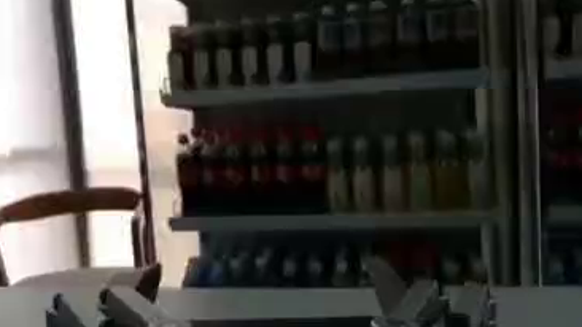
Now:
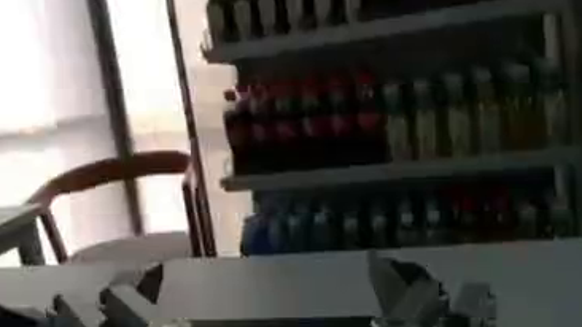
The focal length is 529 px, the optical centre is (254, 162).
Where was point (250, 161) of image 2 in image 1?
[198, 202]
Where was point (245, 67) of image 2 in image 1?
[200, 114]
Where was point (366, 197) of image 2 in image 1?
[305, 244]
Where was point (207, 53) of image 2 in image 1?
[165, 97]
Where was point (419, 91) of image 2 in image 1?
[358, 148]
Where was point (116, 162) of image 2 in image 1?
[68, 195]
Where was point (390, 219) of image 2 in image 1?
[326, 267]
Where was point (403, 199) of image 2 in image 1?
[340, 248]
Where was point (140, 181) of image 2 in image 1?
[90, 215]
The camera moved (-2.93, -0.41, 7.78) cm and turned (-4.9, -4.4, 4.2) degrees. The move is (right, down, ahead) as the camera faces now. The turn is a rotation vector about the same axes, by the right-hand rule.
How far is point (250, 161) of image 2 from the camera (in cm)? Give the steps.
In image 1: (198, 202)
Lens distortion: small
With the camera's turn undone = (198, 202) rotated by (4.9, 4.4, -4.2) degrees = (240, 159)
Shift in x = 240 - 250 = -10 px
Pixels from centre = 240 - 254 = -14 px
Depth = (focal length × move right - pixels from centre × move ahead) / shift = (529 × (-2.93) - (-14) × 7.78) / (-10) = (-1549.97 - (-108.92)) / (-10) = -1441.05 / (-10) = 144.1 cm
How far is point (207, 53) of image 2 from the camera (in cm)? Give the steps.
In image 1: (165, 97)
Lens distortion: small
With the camera's turn undone = (165, 97) rotated by (4.9, 4.4, -4.2) degrees = (199, 57)
Shift in x = 199 - 207 = -8 px, too small to triangulate
Depth ≈ 142.5 cm
